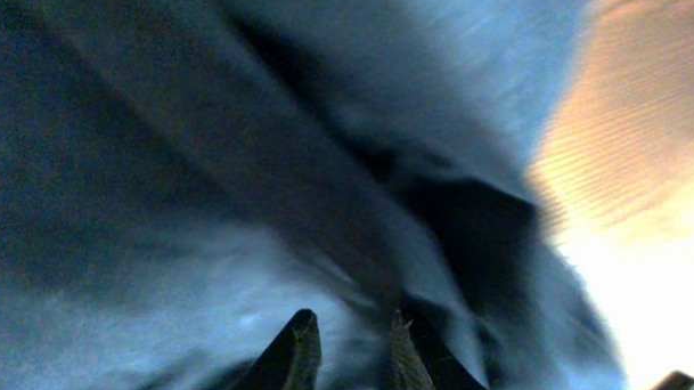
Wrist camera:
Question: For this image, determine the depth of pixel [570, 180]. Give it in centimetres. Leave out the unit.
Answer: 27.2

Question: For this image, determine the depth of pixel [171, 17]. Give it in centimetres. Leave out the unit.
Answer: 14.1

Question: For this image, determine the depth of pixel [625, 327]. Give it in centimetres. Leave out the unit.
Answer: 34.2

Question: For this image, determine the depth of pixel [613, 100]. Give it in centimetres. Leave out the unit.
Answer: 28.2

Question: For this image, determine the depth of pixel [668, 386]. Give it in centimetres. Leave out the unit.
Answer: 40.0

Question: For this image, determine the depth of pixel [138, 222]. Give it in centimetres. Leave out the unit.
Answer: 14.9

